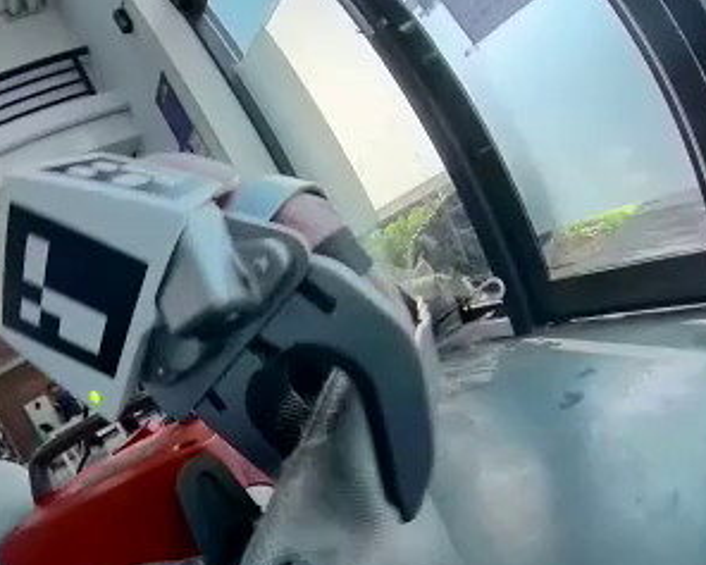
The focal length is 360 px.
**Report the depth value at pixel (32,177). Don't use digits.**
Eighty millimetres

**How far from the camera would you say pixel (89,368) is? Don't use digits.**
One hundred one millimetres

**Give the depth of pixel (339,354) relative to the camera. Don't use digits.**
One hundred twenty-six millimetres

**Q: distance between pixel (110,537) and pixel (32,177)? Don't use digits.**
One hundred fifty-one millimetres

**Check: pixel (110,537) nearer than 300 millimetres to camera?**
Yes

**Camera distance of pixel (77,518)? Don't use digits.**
One hundred six millimetres

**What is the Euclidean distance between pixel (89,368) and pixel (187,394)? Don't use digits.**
Forty-six millimetres

